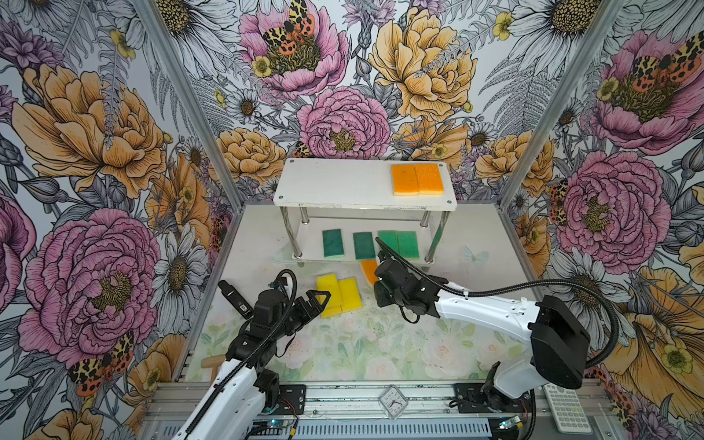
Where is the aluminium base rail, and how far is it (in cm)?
(334, 411), 74.4 cm
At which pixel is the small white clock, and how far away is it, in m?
(392, 401), 0.735 m
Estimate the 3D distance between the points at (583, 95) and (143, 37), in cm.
126.3
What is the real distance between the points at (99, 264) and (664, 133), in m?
1.28
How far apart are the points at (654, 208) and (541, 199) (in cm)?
40.8
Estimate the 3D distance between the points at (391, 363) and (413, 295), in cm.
32.6
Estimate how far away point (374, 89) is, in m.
0.92
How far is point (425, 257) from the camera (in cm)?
97.3
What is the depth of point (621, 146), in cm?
72.6
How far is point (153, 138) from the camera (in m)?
0.77
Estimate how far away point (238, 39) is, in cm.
81.0
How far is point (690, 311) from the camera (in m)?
0.57
